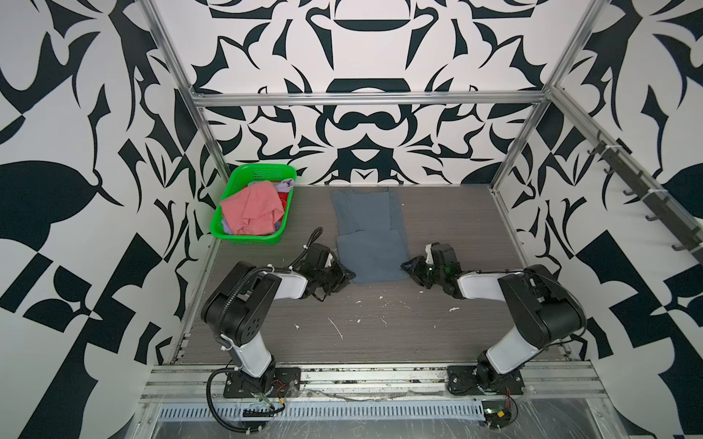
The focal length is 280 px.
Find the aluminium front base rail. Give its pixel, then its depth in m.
(164, 382), 0.766 m
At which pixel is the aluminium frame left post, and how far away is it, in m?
(155, 20), 0.765 m
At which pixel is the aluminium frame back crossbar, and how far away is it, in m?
(462, 94), 0.977 m
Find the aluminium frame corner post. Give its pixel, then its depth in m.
(598, 7), 0.743 m
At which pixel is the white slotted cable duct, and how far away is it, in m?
(446, 408), 0.719 m
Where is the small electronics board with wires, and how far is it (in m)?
(495, 413), 0.714 m
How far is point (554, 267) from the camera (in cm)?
91.2
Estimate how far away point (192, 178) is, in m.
0.988
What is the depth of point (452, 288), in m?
0.719
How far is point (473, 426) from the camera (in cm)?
69.4
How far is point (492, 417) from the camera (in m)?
0.723
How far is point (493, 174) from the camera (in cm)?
123.7
